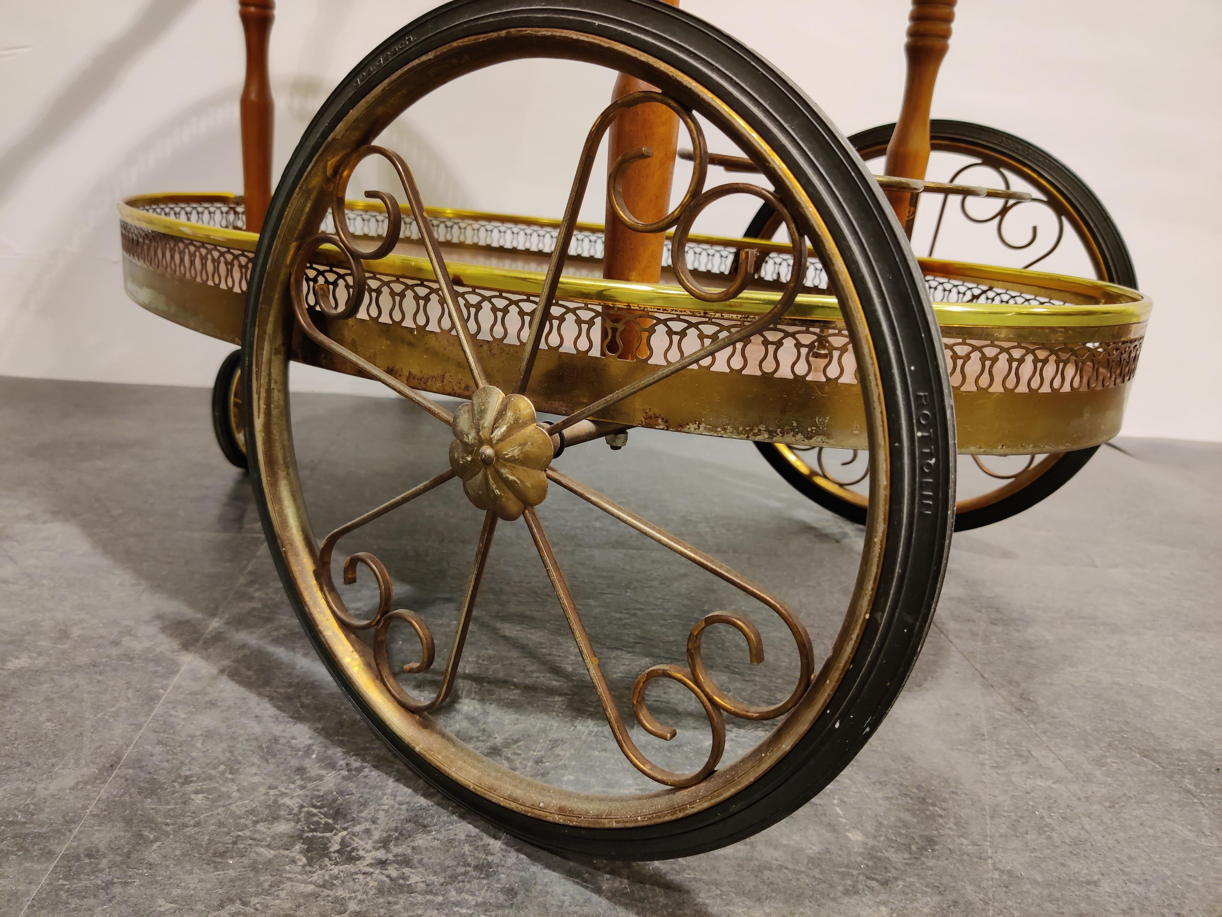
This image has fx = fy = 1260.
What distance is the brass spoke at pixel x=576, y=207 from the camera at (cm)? 52
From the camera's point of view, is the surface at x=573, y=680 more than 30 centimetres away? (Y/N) Y
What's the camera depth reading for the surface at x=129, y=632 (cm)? 70
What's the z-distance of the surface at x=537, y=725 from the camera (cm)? 64
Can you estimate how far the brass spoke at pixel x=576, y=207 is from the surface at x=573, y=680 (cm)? 28
